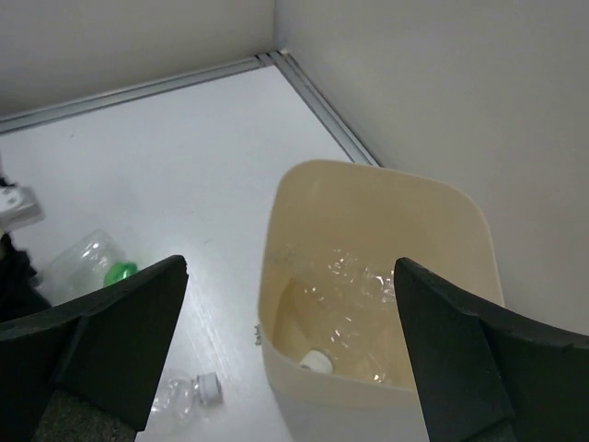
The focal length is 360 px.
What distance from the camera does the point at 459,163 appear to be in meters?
0.543

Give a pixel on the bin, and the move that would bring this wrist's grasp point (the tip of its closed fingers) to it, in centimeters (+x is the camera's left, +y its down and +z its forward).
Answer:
(387, 197), offset (-9.7, -4.1, 23.6)

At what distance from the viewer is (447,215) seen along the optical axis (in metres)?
0.372

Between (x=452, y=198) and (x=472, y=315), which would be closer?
(x=472, y=315)

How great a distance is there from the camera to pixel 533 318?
52.1 cm

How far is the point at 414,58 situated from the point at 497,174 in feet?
0.706

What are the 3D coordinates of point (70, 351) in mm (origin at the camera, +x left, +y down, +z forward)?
(50, 28, 76)

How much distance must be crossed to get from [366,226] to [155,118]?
51.7 centimetres

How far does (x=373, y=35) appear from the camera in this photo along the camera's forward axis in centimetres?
61.3

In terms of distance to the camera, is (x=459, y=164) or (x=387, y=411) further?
(x=459, y=164)

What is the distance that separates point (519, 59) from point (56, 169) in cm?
72.3

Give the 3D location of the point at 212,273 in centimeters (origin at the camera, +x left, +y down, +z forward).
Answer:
(14.0, 8.6, 56.0)

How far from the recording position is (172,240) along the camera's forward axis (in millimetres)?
581

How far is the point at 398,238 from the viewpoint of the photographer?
0.426 metres

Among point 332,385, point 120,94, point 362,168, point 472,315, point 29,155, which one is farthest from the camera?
point 120,94

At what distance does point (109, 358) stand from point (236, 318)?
1.483ft

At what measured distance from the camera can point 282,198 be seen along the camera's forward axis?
0.345 metres

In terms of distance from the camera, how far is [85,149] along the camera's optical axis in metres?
0.659
